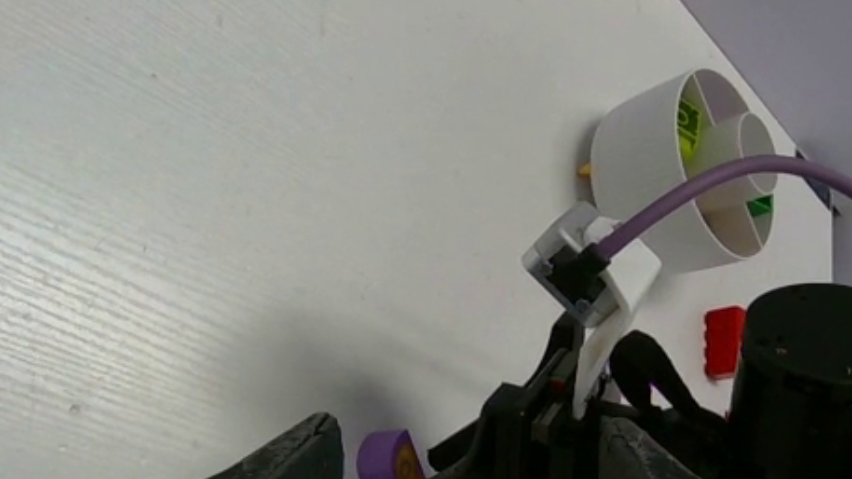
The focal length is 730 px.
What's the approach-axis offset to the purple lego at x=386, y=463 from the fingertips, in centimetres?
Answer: Approx. 11.4 cm.
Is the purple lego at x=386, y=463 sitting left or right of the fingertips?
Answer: Left.
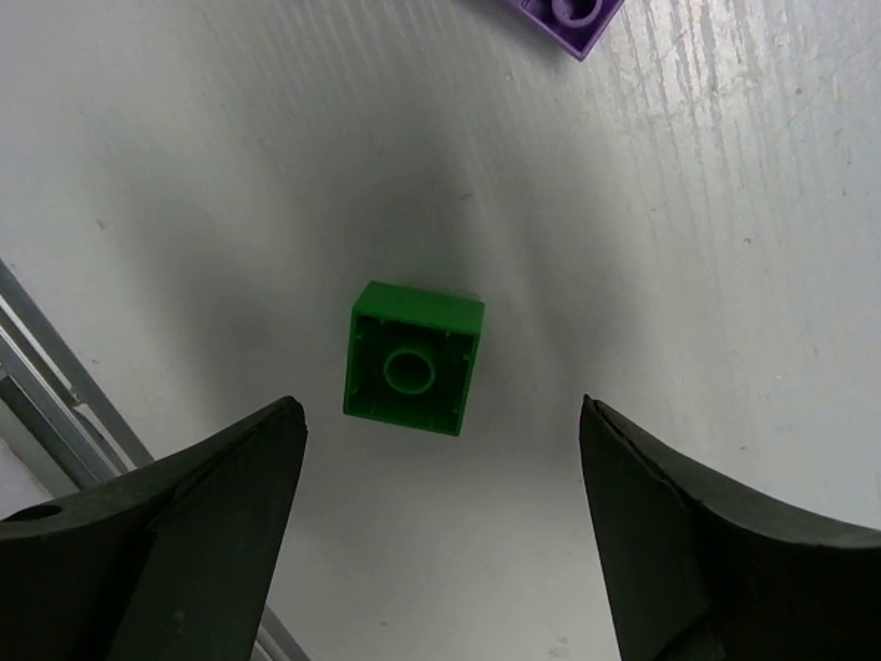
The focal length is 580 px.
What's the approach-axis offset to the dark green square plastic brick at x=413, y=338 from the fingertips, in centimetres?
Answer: Approx. 1.3 cm.
